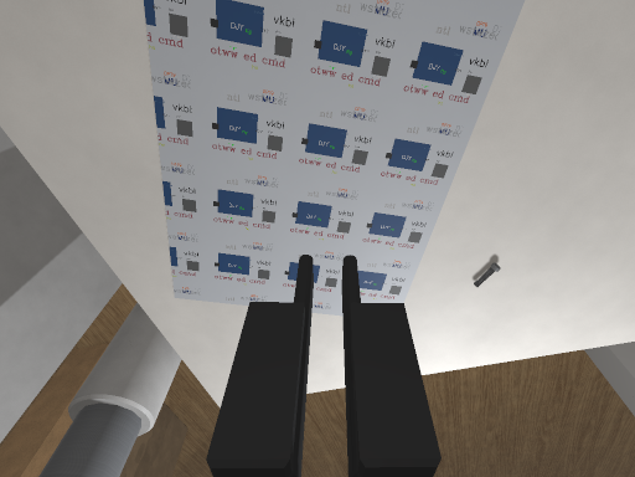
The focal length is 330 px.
Prompt: From where this photo was taken, how far away is the bolt @ (488, 275)?
A. 147mm
B. 76mm
C. 282mm
D. 40mm
Response: C.

Prompt: Could you check if pixel (339, 169) is closer to the camera than 100mm?
A. Yes
B. No
Response: B.

Prompt: From this vantage point, how far off is pixel (108, 208)?
A. 261mm
B. 171mm
C. 112mm
D. 74mm
Response: A.

Prompt: Determine whether pixel (35, 1) is positioned farther from the camera than pixel (578, 286).
A. Yes
B. No
Response: B.

Prompt: If I'm looking through this camera, how far away is pixel (185, 87)?
A. 208mm
B. 142mm
C. 97mm
D. 66mm
Response: A.

Prompt: Next, the distance between pixel (613, 225) and the bolt @ (488, 275).
A. 61mm
B. 106mm
Response: B.

Prompt: Quick one: depth of pixel (613, 225)?
A. 256mm
B. 171mm
Response: A.

